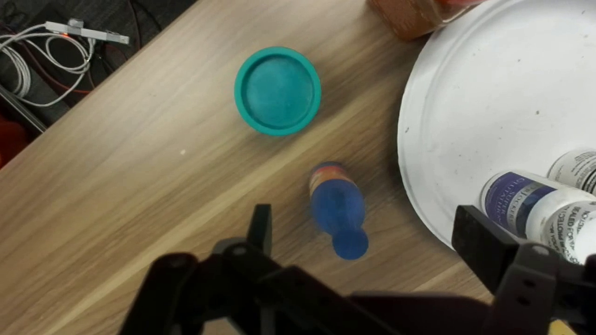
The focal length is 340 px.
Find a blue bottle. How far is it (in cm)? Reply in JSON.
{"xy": [336, 196], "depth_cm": 19.5}
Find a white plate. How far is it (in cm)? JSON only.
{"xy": [497, 113], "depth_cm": 25.3}
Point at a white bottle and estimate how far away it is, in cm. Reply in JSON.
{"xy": [524, 198], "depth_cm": 22.3}
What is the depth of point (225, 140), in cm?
26.1
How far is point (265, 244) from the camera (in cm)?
12.8
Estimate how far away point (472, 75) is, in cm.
24.5
